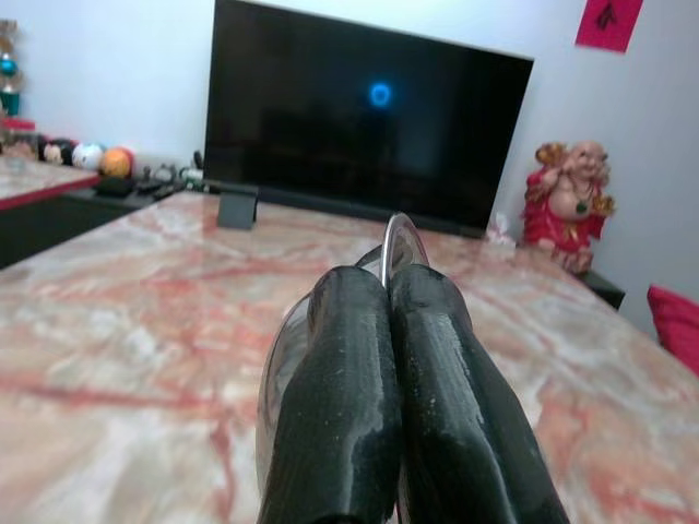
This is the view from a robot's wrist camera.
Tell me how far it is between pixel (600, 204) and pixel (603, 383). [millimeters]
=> Estimated: 1201 mm.
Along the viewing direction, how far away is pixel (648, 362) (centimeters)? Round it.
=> I'd estimate 58 cm.
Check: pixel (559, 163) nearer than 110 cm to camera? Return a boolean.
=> False
